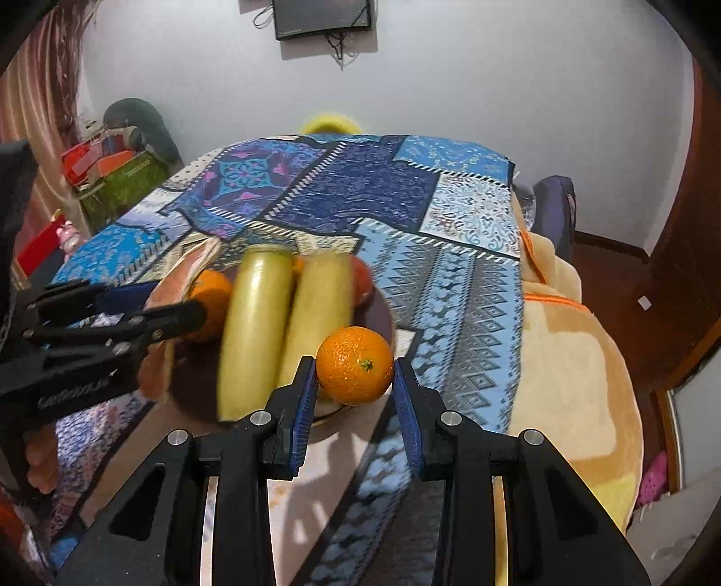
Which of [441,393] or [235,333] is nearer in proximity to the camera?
[235,333]

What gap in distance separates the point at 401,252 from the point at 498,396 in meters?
0.178

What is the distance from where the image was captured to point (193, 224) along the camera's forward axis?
1.124 feet

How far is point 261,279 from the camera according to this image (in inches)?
6.31

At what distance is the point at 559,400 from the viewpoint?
0.510ft

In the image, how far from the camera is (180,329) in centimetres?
12.7

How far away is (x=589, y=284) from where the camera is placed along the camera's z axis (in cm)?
100.7

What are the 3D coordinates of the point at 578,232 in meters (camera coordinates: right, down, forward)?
(1.302, -0.379, 1.173)

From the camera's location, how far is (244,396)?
0.137m

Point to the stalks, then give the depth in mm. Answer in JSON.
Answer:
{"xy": [256, 325], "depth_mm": 152}

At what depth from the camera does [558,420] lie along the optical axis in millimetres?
147

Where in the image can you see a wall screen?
(325, 16)

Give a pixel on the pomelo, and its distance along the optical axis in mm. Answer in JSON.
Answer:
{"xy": [180, 275], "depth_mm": 147}

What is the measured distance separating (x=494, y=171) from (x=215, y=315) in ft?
1.383

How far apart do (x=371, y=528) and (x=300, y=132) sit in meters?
1.357

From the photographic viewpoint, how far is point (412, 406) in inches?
3.21

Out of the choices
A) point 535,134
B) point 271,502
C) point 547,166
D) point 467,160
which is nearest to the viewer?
point 271,502

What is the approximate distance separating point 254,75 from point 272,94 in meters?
0.142

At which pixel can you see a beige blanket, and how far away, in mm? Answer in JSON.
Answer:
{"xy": [572, 360], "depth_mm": 173}

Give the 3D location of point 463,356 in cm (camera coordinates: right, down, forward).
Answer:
(8.3, 4.2, 19.1)
